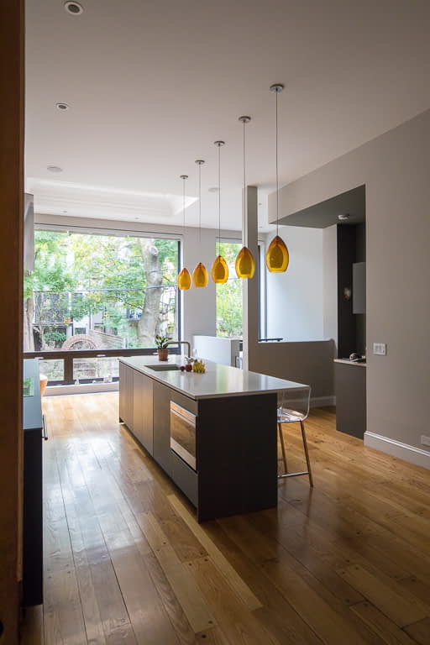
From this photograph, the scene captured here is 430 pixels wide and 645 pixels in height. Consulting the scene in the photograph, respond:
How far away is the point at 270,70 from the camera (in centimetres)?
302

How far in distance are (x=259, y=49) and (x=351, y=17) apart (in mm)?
586

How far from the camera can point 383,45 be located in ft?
8.95

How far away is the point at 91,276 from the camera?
7.54 meters

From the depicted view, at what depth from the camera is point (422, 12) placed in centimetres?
242

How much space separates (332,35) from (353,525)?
2973 millimetres

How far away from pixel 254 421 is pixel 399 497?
1205 mm

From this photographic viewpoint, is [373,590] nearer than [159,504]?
Yes

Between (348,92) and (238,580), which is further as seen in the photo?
(348,92)

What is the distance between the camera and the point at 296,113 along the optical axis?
12.0ft

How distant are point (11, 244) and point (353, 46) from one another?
269 centimetres

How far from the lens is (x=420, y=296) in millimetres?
3662

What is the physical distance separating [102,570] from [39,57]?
314cm

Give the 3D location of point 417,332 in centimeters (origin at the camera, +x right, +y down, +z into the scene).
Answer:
(173, 9, 368)

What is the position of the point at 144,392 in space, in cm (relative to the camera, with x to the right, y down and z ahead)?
(-65, 65, 397)

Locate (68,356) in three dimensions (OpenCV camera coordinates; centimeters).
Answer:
(-247, 57, 726)

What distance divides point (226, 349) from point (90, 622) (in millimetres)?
4760

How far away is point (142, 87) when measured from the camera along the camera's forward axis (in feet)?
10.6

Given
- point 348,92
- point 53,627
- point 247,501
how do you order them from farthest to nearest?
point 348,92 > point 247,501 > point 53,627

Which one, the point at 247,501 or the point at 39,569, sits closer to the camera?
the point at 39,569

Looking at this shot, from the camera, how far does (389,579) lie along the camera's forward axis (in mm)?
2055

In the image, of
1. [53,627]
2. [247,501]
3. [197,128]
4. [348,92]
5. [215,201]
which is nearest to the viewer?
[53,627]

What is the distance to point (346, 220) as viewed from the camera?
18.6 feet
